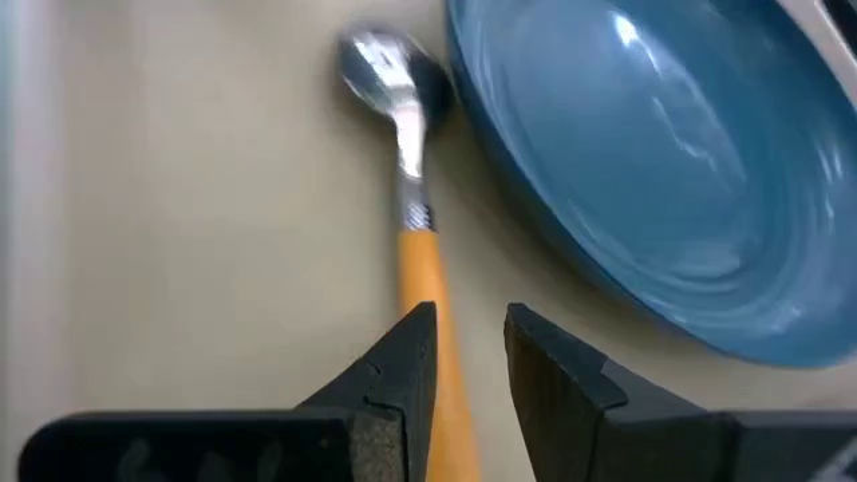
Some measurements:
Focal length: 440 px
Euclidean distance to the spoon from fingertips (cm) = 9.4
